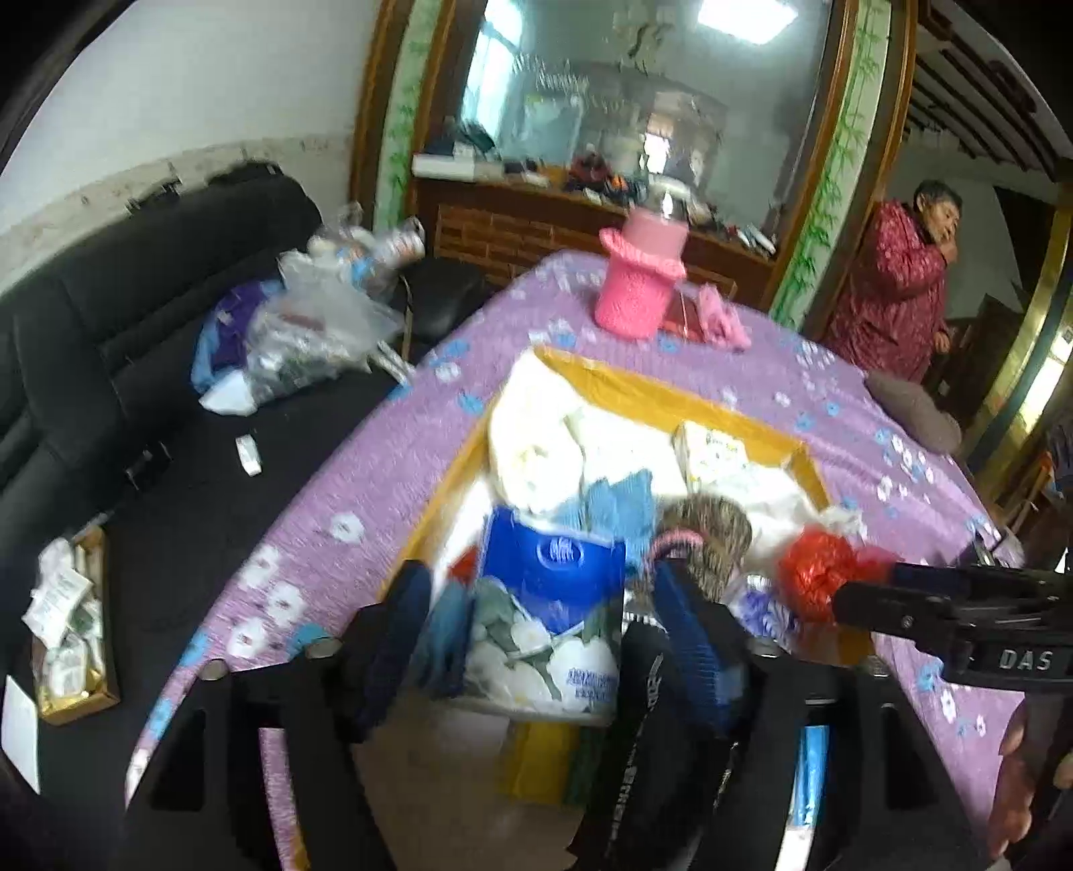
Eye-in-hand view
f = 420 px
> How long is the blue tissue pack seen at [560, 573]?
5.2 cm
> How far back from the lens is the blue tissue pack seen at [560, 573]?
14.3 cm
